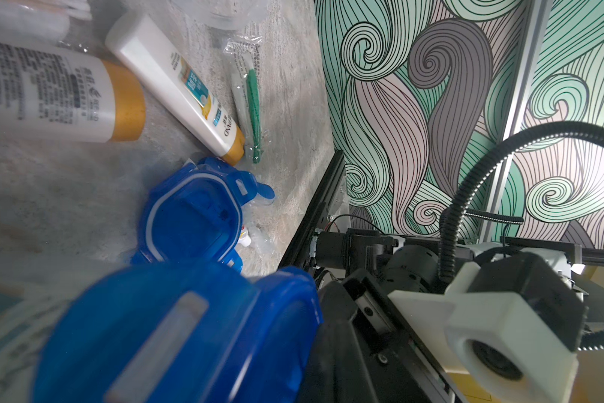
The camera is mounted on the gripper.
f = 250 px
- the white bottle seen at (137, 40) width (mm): 29
